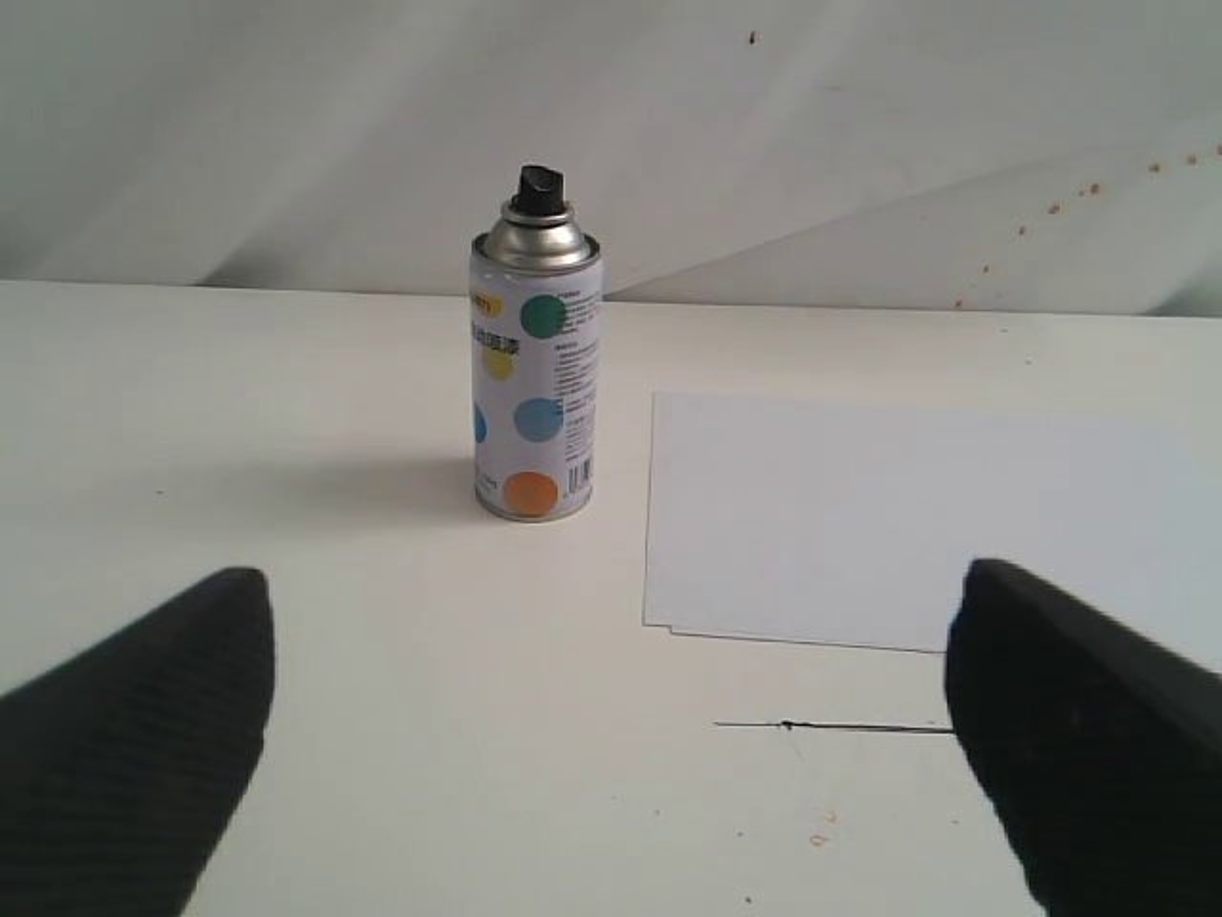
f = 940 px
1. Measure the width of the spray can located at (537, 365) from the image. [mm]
Looks like 58 mm.
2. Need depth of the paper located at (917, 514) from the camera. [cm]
Somewhere near 47.9 cm.
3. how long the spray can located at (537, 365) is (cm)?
Maybe 16.9 cm.
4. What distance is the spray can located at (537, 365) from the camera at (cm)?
I'd estimate 42.0 cm.
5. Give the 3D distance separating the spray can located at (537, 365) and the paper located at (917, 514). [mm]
roughly 211 mm
